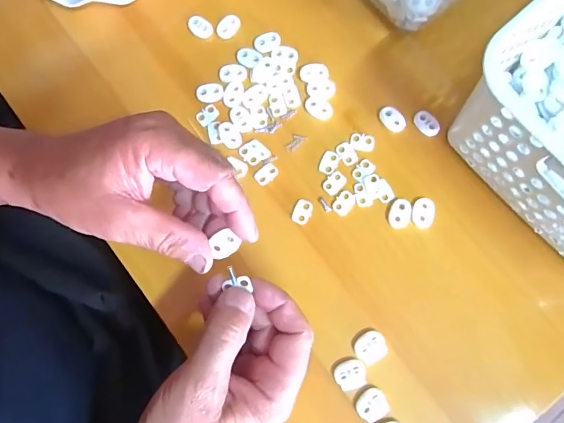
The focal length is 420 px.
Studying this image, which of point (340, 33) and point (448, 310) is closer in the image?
point (448, 310)

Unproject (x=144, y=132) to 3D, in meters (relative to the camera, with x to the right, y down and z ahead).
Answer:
(-0.074, -0.042, 0.227)

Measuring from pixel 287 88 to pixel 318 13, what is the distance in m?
0.076

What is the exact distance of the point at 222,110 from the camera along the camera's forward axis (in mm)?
350

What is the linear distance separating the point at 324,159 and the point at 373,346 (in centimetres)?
14.7

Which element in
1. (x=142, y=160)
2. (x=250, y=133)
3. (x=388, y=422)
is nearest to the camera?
(x=142, y=160)

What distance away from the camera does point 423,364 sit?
1.025 ft

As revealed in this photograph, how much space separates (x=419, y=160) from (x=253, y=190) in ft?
0.449

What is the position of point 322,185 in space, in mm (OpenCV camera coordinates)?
(32, -20, 335)

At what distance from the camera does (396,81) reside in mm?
352

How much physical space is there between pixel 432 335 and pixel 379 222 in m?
0.093

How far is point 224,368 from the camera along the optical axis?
0.232 m

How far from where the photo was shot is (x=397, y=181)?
0.339m

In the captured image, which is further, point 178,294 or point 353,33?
point 353,33

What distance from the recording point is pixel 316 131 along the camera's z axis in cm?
34.3

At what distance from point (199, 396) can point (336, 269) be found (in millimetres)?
142

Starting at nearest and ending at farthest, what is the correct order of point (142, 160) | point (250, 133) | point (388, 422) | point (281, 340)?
point (142, 160), point (281, 340), point (388, 422), point (250, 133)

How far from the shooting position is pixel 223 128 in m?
0.340

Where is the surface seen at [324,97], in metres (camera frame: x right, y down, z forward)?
(0.035, -0.094, 0.347)

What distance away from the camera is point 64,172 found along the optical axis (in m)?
0.226

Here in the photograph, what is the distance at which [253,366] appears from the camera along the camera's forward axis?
25.2cm

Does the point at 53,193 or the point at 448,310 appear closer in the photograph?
the point at 53,193

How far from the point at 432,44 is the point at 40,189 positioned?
31.7 centimetres
